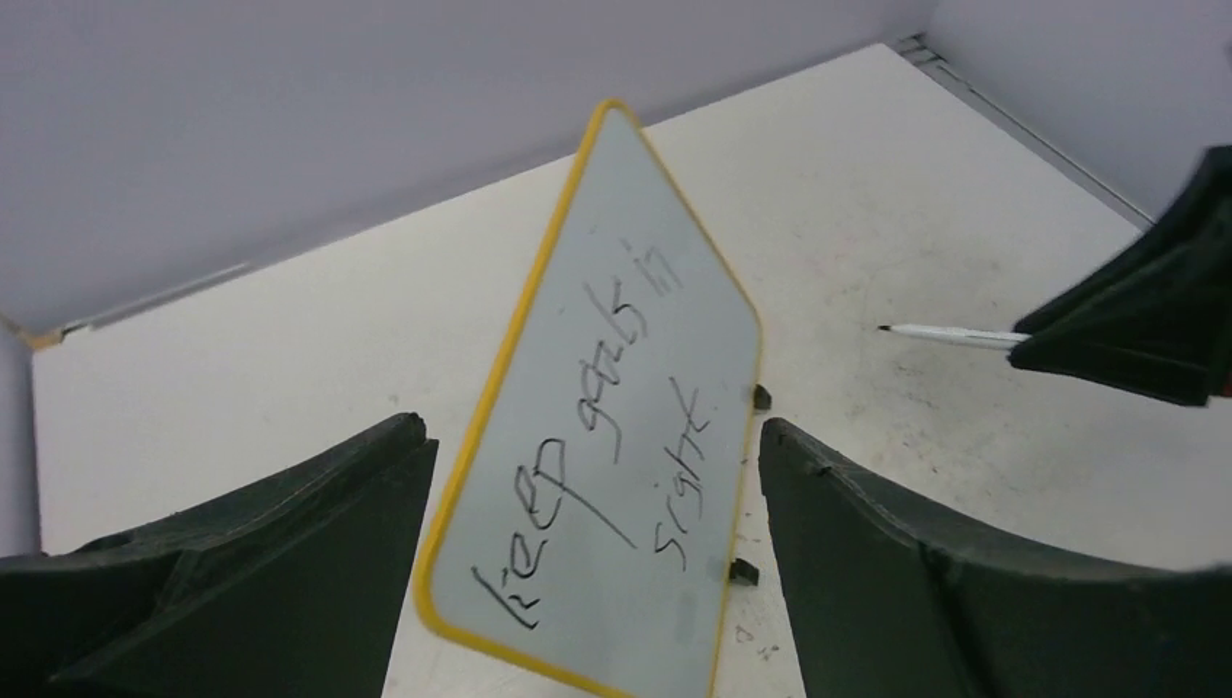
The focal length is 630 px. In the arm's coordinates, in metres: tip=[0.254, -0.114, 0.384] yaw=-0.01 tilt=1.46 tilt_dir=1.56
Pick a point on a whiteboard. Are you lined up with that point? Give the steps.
Whiteboard: at (571, 575)
Where the gripper would land if lowered vertically: (603, 617)
Error right in the image ≈ -0.016 m
Error up in the image ≈ 0.016 m
Image right, in the arm's axes = (cos(yaw), sin(yaw)) = (cos(-0.01), sin(-0.01)) = (1.000, -0.010)
Image up, in the arm's axes = (-sin(yaw), cos(yaw)) = (0.010, 1.000)
Move = error right × image right + error up × image up = -0.016 × (1.000, -0.010) + 0.016 × (0.010, 1.000) = (-0.016, 0.016) m
Target = tip + move = (0.254, -0.114) + (-0.016, 0.016) = (0.238, -0.098) m
Length of the move = √((-0.016)² + 0.016²) = 0.023 m
Lined up (within 0.02 m)? 0.023 ≥ 0.02, so no
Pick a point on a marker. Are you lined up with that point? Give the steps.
Marker: at (956, 335)
Where the gripper would land if lowered vertically: (603, 617)
Error right in the image ≈ 0.199 m
Error up in the image ≈ 0.138 m
Image right, in the arm's axes = (cos(yaw), sin(yaw)) = (cos(-0.01), sin(-0.01)) = (1.000, -0.010)
Image up, in the arm's axes = (-sin(yaw), cos(yaw)) = (0.010, 1.000)
Move = error right × image right + error up × image up = 0.199 × (1.000, -0.010) + 0.138 × (0.010, 1.000) = (0.200, 0.136) m
Target = tip + move = (0.254, -0.114) + (0.200, 0.136) = (0.454, 0.022) m
Length of the move = √(0.200² + 0.136²) = 0.242 m
Lined up (within 0.02 m)? 0.242 ≥ 0.02, so no
